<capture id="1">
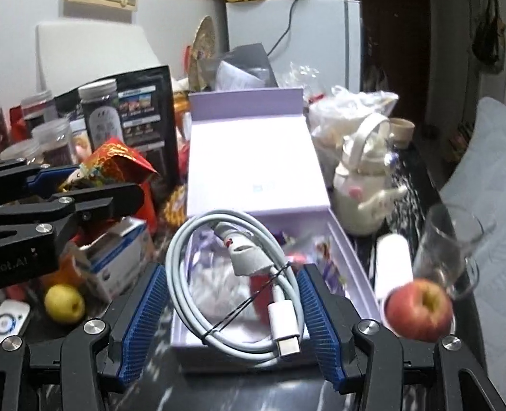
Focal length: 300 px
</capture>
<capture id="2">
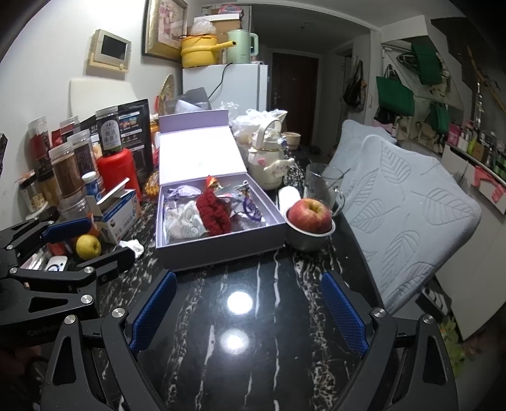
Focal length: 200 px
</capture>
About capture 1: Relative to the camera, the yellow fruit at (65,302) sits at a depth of 12.2 in.
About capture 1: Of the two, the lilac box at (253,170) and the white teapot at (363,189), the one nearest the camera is the white teapot.
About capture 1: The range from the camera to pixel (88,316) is 13.5 in.
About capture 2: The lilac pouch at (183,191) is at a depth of 16.1 in.
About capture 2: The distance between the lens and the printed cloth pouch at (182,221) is 13.5 in.
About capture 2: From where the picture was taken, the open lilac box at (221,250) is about 12.3 in away.
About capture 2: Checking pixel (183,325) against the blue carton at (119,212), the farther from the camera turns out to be the blue carton at (119,212).
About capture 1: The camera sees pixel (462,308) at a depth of 12.9 in.
